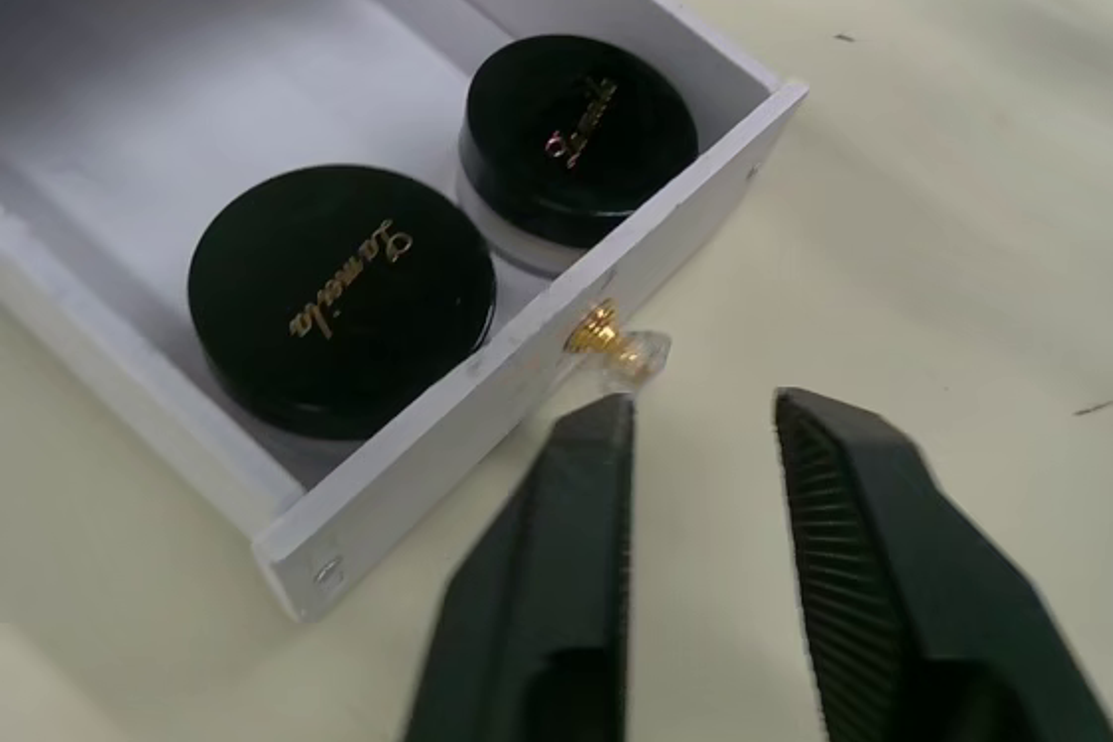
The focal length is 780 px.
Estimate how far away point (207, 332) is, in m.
0.131
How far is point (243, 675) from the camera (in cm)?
13.6
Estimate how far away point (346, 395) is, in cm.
13.0
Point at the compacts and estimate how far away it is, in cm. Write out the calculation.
Position in the image: (453, 227)
Edge pixels: (224, 382), (447, 199)
Size in pixels = √((447 − 224)² + (382 − 199)²) = 288 px
Physical size ≈ 5.2 cm
Distance = focal length × physical size / size in pixels = 780 × 5.2 / 288 = 14.1 cm
